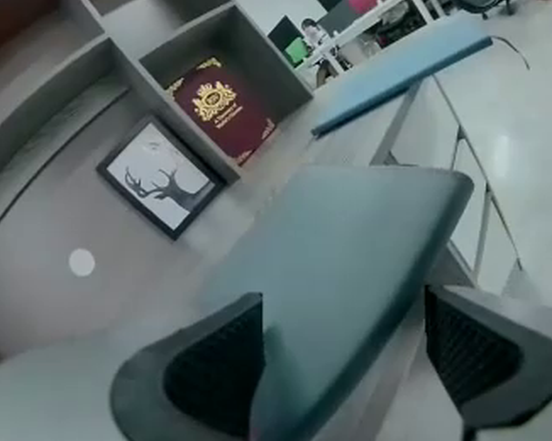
[request] Need depth of point 188,206 from the camera. Round it.
[reply] It's about 52 centimetres away.
[request] camera-to-point 518,148 minus camera-to-point 146,36? Round it.
[reply] 28 centimetres more distance.
[request] closer to camera: point 368,7 or point 530,124?
[reply] Going with point 530,124.
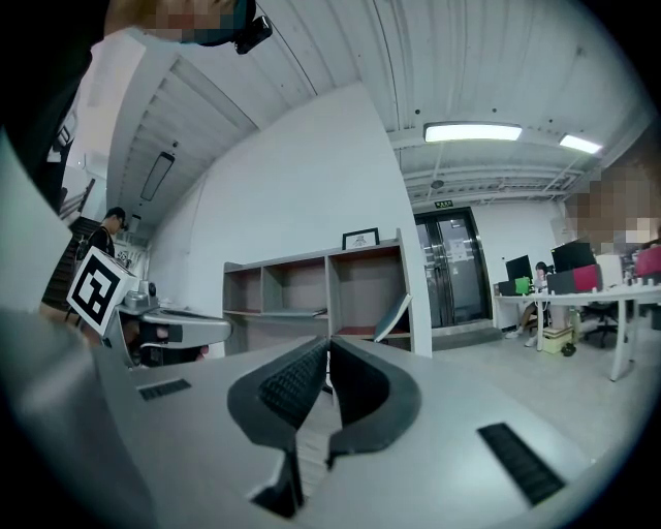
[request] Need depth of point 350,177 from the camera. Round it.
[reply] It's about 73 centimetres away.
[request] camera-to-point 443,249 minus camera-to-point 286,133? Round it.
[reply] 185 centimetres more distance.
[request] closer to camera: point 444,160 or point 405,316?
[reply] Going with point 405,316.
